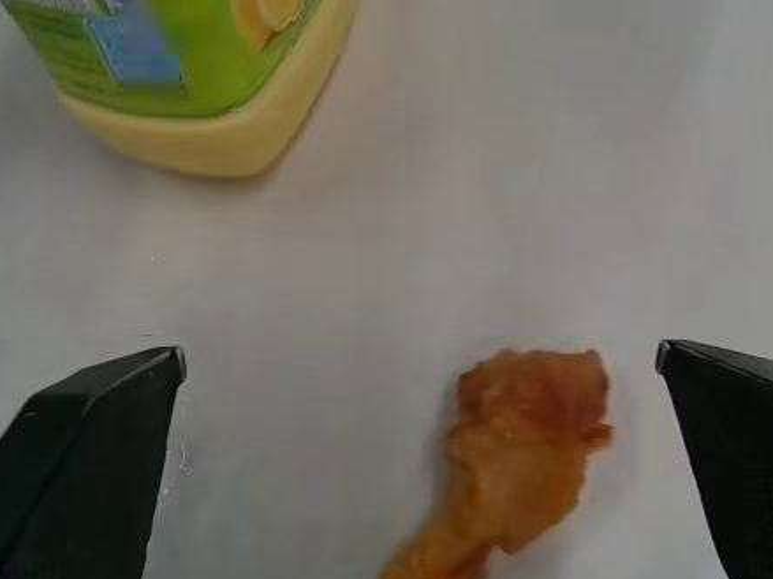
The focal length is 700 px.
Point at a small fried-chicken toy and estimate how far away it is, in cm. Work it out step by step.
Pixel: (500, 476)
Opposite edges: (444, 460), (570, 510)
Apparent size = √((570 − 444)² + (510 − 460)²) = 136 px
Actual size ≈ 3.1 cm
Depth = focal length × actual size ÷ apparent size = 700 × 3.1 ÷ 136 = 16.0 cm
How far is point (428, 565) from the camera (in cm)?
15.5
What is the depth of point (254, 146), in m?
0.191
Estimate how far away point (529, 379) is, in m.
0.162
